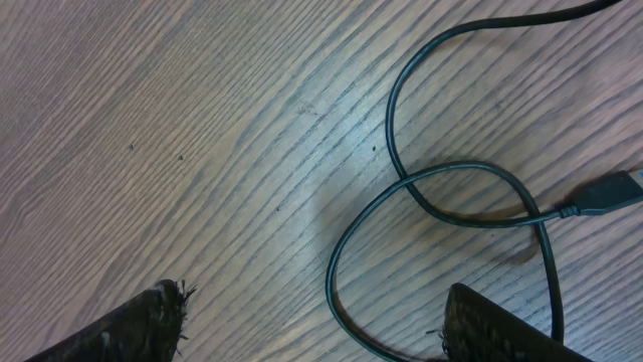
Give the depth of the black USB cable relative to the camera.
17.0cm.

